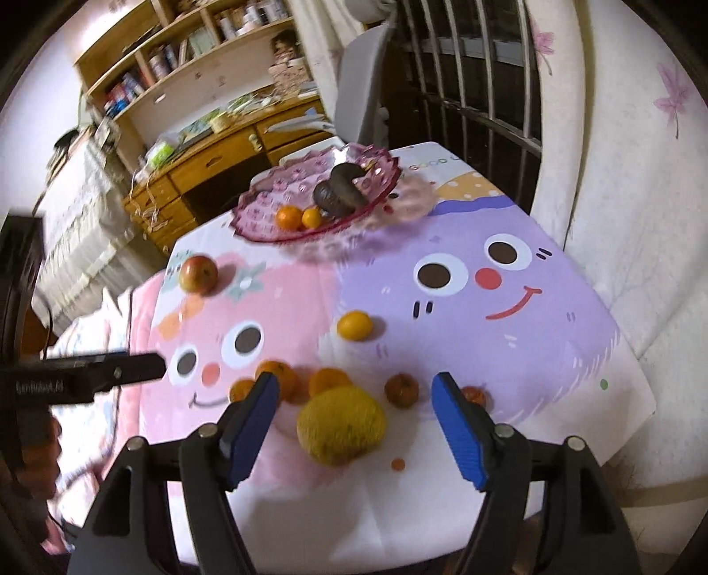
Q: Quick one: depth of point (386, 383)? Report lengths in cm. Reply in plain English.
A: Point (386, 383) lies at roughly 23.7 centimeters from the camera.
Q: Please determine how far apart point (417, 116) and point (482, 134) are. Report lengths in cm. Reply in plain English.
A: The distance from point (417, 116) to point (482, 134) is 40.3 centimeters.
Q: What's the range from the camera to point (203, 112)? Report lengths in cm. Reply in plain English.
A: Judging by eye, point (203, 112) is 117.1 centimeters from the camera.
Q: What's the distance from my viewpoint to point (241, 293)? Report lengths in cm. Reply in plain English.
A: The estimated depth of point (241, 293) from the camera is 38.0 centimeters.
Q: Please report the distance between the lens and point (482, 134). Report lengths in cm. Reply in plain English.
A: The estimated depth of point (482, 134) from the camera is 50.4 centimeters.
Q: please estimate depth for point (296, 339)
Report lengths in cm. Reply in plain English.
A: The camera sees point (296, 339) at a depth of 31.1 centimeters.
Q: Find the depth of point (417, 116). Report lengths in cm. Reply in plain English.
A: The z-distance from the camera to point (417, 116) is 78.8 centimeters.
